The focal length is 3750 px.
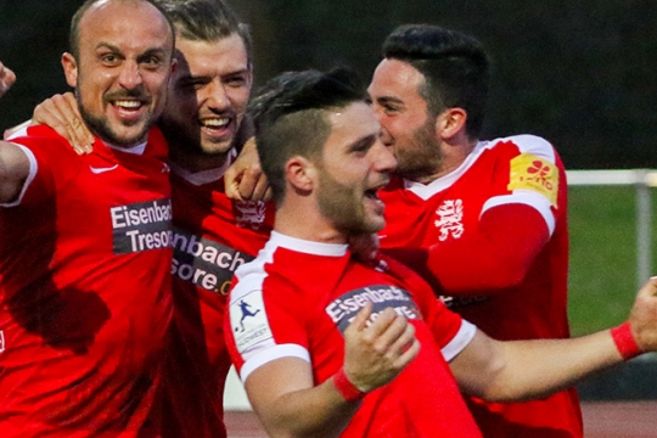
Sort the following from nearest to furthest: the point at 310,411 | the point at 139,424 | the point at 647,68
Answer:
the point at 310,411
the point at 139,424
the point at 647,68

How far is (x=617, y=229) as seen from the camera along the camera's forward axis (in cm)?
2733

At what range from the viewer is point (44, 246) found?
8754mm

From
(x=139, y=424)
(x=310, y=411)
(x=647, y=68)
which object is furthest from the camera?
(x=647, y=68)

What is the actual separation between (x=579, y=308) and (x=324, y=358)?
65.9 ft

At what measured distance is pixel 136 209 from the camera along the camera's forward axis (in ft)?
29.1

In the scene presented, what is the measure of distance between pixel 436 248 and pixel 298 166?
3.26ft

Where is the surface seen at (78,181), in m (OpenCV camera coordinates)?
(-0.58, -0.09, 8.75)

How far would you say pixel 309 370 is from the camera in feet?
26.0

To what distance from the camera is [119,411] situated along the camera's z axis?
8.88 m

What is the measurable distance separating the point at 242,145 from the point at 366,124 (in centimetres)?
140

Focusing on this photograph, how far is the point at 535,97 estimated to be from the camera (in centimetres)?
3077

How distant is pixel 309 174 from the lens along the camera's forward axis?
26.8 feet

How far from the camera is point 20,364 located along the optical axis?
893cm

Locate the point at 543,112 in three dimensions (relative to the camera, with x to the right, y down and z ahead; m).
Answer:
(1.77, -0.88, 30.91)

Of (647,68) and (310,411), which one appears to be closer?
(310,411)

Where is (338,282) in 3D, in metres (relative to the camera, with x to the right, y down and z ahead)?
(0.02, 0.14, 8.17)

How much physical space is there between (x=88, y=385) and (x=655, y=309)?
1.36 metres

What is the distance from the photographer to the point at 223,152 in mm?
9319

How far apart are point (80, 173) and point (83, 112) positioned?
0.18 m

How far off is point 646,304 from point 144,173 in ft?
4.18

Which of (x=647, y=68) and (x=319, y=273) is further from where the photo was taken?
(x=647, y=68)

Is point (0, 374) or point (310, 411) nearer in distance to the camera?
point (310, 411)
